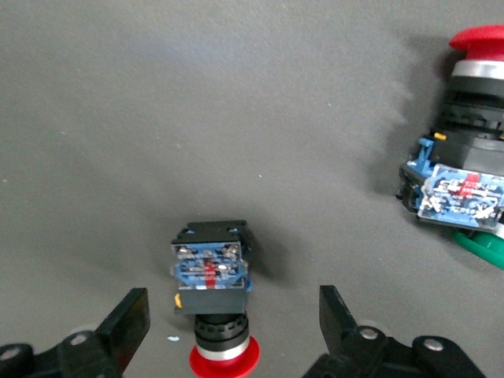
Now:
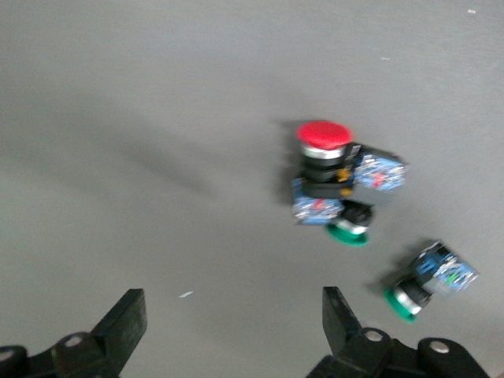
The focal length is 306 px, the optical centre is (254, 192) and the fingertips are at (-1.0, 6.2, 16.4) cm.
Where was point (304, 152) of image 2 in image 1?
[456, 73]
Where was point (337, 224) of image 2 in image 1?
[493, 231]
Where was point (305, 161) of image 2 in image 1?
[453, 93]
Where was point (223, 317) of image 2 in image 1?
out of view
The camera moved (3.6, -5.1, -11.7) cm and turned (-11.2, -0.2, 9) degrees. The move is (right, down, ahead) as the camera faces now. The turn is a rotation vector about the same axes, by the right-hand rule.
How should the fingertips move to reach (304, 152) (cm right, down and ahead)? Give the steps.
Match in image 1: (456, 73)
Lens distortion: small
With the camera's turn undone = (456, 73) rotated by (11.2, 0.2, -9) degrees = (453, -38)
Shift in y = -38 - 152 = -190 px
Pixels from centre = -38 - 192 = -230 px
Depth = (focal length × move down - pixels from centre × move ahead) / shift = (306 × (-5.1) - (-230) × (-11.7)) / (-190) = (-1560.6 - 2691) / (-190) = -4251.6 / (-190) = 22.4 cm
Right of the camera = (x - centre x) × depth / focal length = (304 - 254) × 22.4 / 306 = 3.7 cm
Down from the camera = (y - centre y) × depth / focal length = (152 - 192) × 22.4 / 306 = -2.9 cm
Offset = (right, down, depth) - fingertips = (3.7, -2.9, 22.4) - (-1.0, 6.2, 16.4) = (4.7, -9.1, 6.0) cm
If I closed now, would that point be between the fingertips? no
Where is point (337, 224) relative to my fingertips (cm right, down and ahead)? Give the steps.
Match in image 1: (493, 231)
Lens distortion: small
With the camera's turn undone = (493, 231) rotated by (11.2, 0.2, -9) degrees = (495, 133)
Shift in x = 495 - 337 = 158 px
Pixels from centre = 495 - 254 = 241 px
Depth = (focal length × move right - pixels from centre × move ahead) / shift = (306 × 3.6 - 241 × (-11.7)) / 158 = (1101.6 - (-2819.7)) / 158 = 3921.3 / 158 = 24.8 cm
Right of the camera = (x - centre x) × depth / focal length = (337 - 254) × 24.8 / 306 = 6.7 cm
Down from the camera = (y - centre y) × depth / focal length = (224 - 192) × 24.8 / 306 = 2.6 cm
Offset = (right, down, depth) - fingertips = (6.7, 2.6, 24.8) - (-1.0, 6.2, 16.4) = (7.7, -3.6, 8.4) cm
If I closed now, would that point be between the fingertips? no
